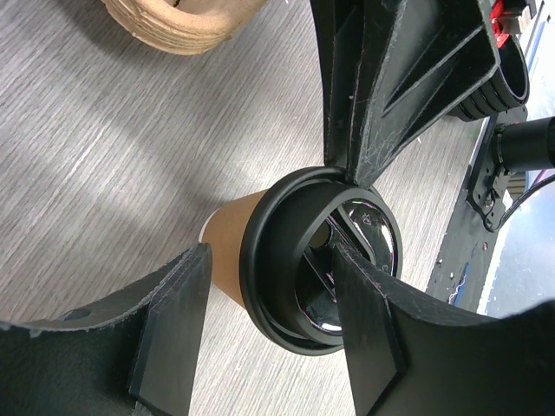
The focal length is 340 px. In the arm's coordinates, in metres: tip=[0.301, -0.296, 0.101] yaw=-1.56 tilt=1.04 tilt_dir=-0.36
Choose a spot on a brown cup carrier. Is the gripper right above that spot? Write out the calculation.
Brown cup carrier: at (186, 26)
Going straight down, the gripper lands at: (270, 251)
Error right in the picture ≈ -0.033 m
Error up in the picture ≈ 0.101 m
Picture right, in the arm's axes = (cos(yaw), sin(yaw)) = (cos(-1.56), sin(-1.56)) = (0.011, -1.000)
Picture up, in the arm's axes = (-sin(yaw), cos(yaw)) = (1.000, 0.011)
Move = error right * picture right + error up * picture up = -0.033 * (0.011, -1.000) + 0.101 * (1.000, 0.011) = (0.101, 0.034) m
Goal = tip + move = (0.301, -0.296) + (0.101, 0.034) = (0.402, -0.262) m
Distance to move = sqrt(0.101^2 + 0.034^2) = 0.107 m
Lined up (within 0.02 m)? 0.107 >= 0.02, so no
